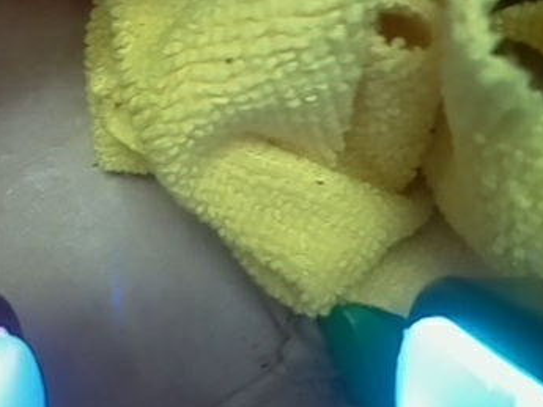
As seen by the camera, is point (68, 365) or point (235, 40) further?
point (68, 365)

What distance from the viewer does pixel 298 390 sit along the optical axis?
0.117 meters

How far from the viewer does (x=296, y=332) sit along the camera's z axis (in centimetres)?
11.7

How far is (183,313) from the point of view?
0.112m

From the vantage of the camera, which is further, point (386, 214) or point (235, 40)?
point (386, 214)

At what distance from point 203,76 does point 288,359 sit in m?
0.072

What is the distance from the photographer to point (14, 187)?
0.342 ft

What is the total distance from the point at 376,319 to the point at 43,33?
0.088 m

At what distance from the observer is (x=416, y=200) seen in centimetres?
9.9

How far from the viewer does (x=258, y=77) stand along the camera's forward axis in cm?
6.5

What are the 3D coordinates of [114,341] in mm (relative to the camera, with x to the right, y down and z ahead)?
(-32, 29, 107)

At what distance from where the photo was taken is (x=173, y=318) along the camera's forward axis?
0.111 meters

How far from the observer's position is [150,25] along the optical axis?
0.253ft

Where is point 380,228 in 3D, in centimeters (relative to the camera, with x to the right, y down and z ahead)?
(1.9, 0.4, 9.5)

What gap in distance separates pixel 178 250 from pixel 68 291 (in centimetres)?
2.5

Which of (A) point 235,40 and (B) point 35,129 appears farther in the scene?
(B) point 35,129

